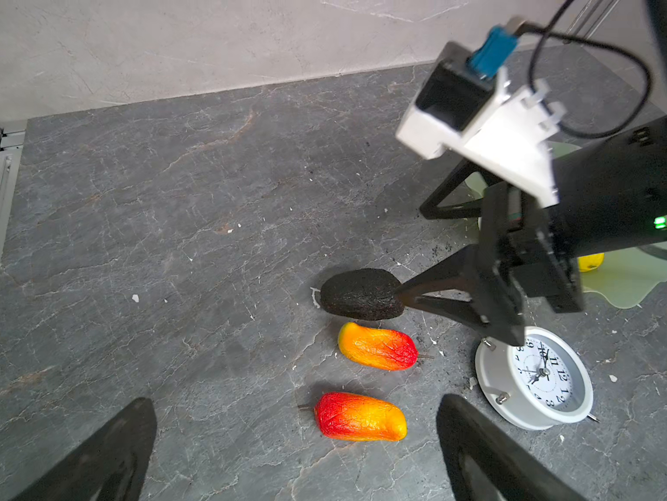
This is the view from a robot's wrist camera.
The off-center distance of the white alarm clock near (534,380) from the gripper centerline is 0.226 m right.
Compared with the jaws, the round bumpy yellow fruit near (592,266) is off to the right.
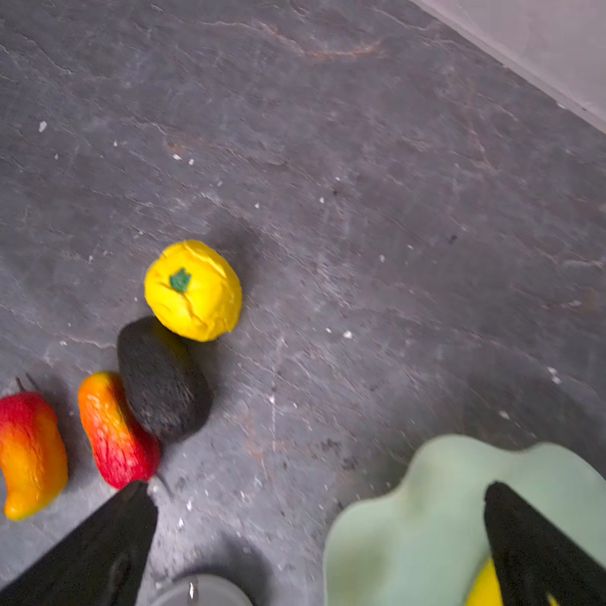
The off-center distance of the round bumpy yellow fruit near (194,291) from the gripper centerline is 0.084 m left.
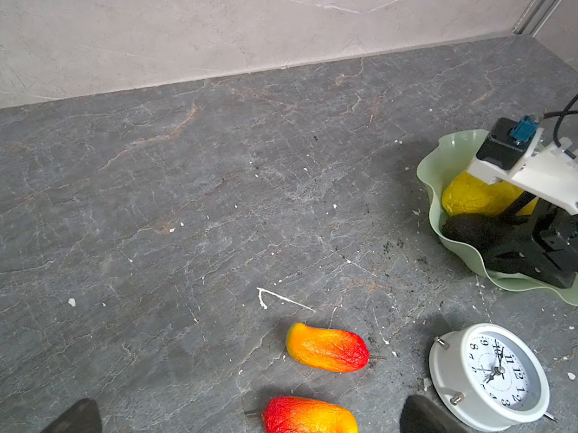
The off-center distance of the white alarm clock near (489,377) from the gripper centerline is 0.219 m right.
